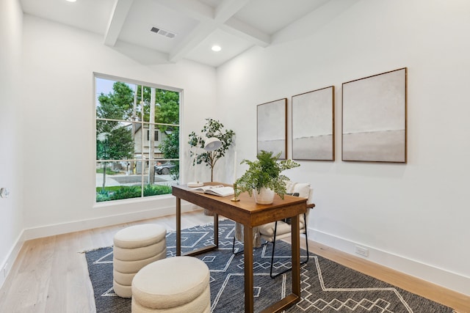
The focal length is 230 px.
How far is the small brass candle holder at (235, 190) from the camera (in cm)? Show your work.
Endpoints: (235, 182), (233, 201)
True size ~ 15.8 cm
Apparent size = sqrt((235 - 233)**2 + (201 - 182)**2) = 19 px
Distance = focal length * true size / apparent size = 230 * 15.8 / 19 = 191.3 cm
